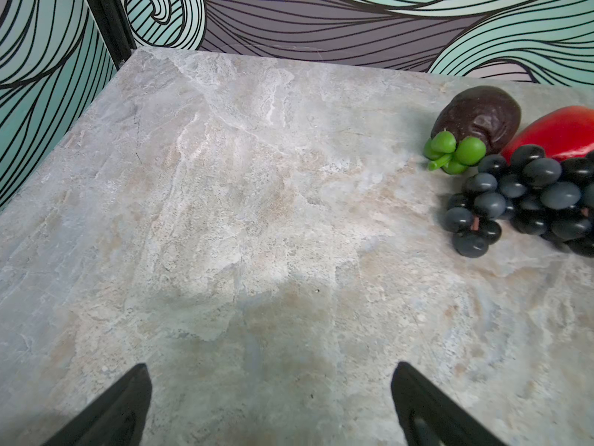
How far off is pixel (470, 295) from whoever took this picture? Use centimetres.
That's 18.8 cm.

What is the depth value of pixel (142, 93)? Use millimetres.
Approximately 277 mm.

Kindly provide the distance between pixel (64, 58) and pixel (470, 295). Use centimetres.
roughly 47.1 cm

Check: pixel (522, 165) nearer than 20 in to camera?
Yep

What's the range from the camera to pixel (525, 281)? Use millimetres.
It's about 200 mm away.

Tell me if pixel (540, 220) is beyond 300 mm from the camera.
Nope

